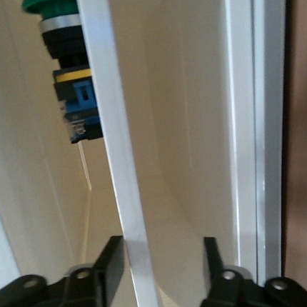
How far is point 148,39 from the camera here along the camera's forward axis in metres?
0.38

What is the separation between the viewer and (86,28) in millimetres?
114

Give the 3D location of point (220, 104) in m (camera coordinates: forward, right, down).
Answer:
(0.171, 0.043, -0.031)

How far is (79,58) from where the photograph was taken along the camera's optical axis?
0.495 feet

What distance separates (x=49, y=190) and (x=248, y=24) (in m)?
0.19

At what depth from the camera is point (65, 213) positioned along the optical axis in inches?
10.64

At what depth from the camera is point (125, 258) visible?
17.8 centimetres

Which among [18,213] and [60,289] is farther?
[18,213]

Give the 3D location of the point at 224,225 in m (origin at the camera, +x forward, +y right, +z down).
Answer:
(0.204, 0.054, 0.054)

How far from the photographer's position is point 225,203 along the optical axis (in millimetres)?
196

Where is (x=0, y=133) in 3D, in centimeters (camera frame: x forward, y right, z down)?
(15.4, -8.1, -1.1)

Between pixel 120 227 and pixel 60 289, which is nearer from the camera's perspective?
pixel 60 289

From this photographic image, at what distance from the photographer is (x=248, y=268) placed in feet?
0.56

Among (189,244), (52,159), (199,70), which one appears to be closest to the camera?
(199,70)

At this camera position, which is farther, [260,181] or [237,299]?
[260,181]

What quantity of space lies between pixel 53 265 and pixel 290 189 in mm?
165

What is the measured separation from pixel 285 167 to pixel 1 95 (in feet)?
0.55

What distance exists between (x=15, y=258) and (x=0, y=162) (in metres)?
0.05

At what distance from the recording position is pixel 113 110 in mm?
123

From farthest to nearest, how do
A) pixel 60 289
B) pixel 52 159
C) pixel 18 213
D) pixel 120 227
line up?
pixel 120 227, pixel 52 159, pixel 18 213, pixel 60 289

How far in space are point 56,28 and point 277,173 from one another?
141mm

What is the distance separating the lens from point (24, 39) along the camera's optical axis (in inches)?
9.38

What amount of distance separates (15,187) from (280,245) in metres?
0.16
